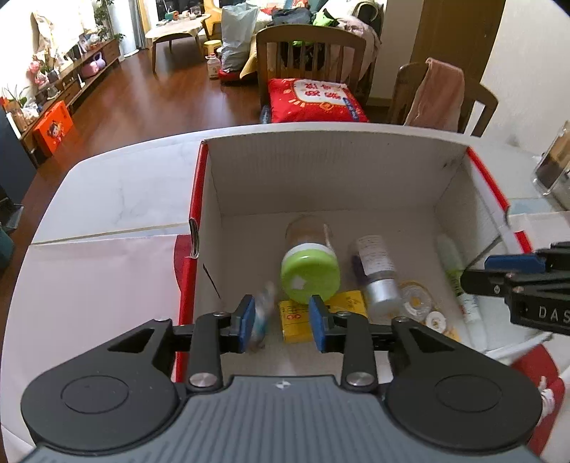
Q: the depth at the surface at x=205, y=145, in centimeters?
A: 21.3 cm
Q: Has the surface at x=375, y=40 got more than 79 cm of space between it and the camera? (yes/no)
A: yes
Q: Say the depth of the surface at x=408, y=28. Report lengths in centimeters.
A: 132.9 cm
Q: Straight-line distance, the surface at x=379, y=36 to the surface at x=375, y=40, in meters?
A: 0.183 m
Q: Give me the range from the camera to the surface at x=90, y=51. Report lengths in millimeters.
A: 2143 mm
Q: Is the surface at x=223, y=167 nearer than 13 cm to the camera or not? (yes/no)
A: no
